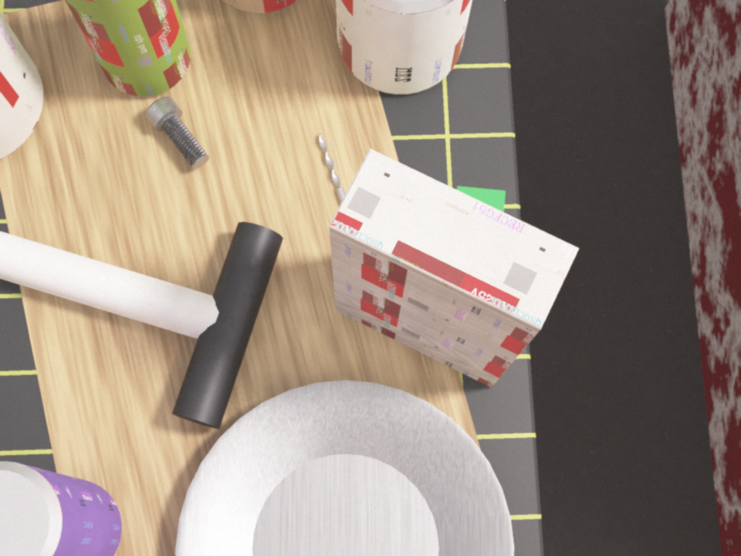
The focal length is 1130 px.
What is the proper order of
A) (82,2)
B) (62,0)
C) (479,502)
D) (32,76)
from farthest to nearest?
(62,0), (32,76), (479,502), (82,2)

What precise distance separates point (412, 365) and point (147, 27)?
22.8 cm

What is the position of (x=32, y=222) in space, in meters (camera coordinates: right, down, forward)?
(-0.192, -0.032, 0.639)

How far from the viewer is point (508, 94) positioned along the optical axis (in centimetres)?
66.1

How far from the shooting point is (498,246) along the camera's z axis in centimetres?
46.2

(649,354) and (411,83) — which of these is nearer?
(411,83)

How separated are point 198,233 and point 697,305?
969mm

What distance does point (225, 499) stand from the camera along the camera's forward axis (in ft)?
1.944

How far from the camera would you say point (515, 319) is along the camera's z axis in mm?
459

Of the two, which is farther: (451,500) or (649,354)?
(649,354)

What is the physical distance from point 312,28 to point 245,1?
4.3 cm

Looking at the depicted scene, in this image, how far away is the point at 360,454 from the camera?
1.990 ft

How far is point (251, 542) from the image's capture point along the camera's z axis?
59.5 cm

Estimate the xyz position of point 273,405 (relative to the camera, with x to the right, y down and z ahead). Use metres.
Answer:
(-0.051, 0.067, 0.599)

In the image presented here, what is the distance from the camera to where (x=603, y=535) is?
1.392m

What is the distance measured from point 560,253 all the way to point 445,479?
183 millimetres

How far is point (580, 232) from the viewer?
148.3 centimetres
